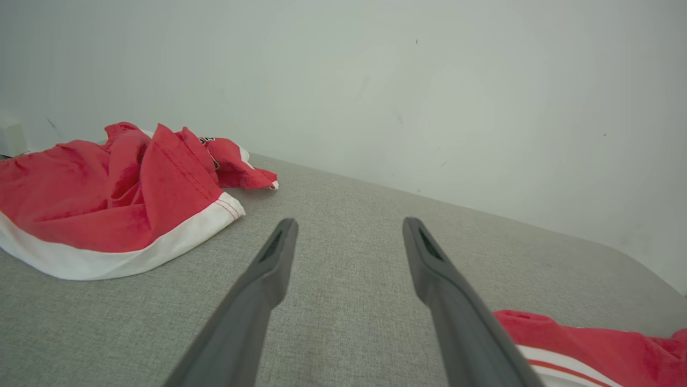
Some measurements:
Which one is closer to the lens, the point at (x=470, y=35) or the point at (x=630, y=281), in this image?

the point at (x=630, y=281)

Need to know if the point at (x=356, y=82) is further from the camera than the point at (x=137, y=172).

yep

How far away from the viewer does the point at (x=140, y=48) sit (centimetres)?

56.9 centimeters

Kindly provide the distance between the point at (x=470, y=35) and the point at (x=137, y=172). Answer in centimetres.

66.5 centimeters

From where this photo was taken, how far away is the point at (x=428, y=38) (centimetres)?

56.4 centimeters

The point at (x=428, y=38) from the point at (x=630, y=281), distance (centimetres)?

58.6 centimeters

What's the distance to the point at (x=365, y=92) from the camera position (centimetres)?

61.5 centimeters

